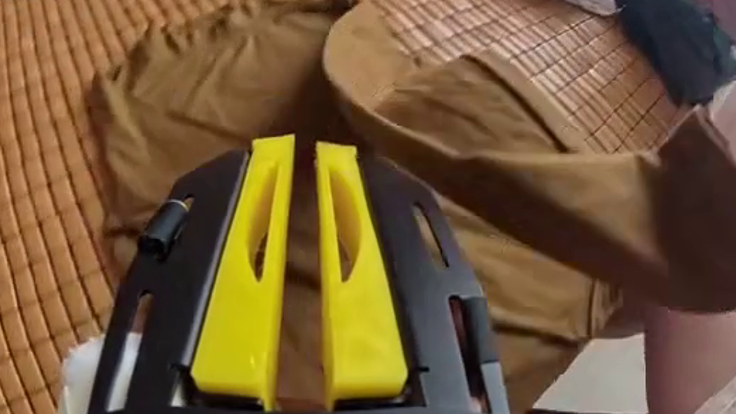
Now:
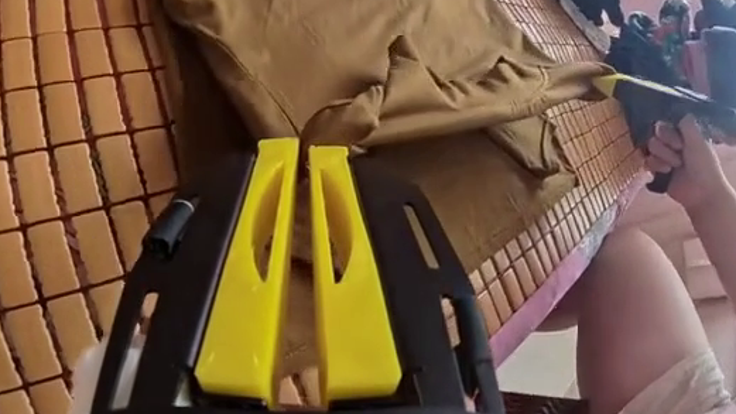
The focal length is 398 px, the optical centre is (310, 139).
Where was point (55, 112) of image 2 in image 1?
moved
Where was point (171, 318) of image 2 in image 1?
on the gripper
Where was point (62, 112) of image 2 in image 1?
moved
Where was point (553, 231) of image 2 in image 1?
out of view
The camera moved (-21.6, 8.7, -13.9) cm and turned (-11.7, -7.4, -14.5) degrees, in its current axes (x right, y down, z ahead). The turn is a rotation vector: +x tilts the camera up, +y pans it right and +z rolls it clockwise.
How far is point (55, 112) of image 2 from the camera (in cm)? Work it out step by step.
In image 1: it moved, so can't triangulate
Estimated depth ≈ 20.9 cm
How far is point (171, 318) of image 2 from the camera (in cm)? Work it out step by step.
In image 1: it moves with the camera, so can't triangulate
Estimated depth ≈ 6.8 cm
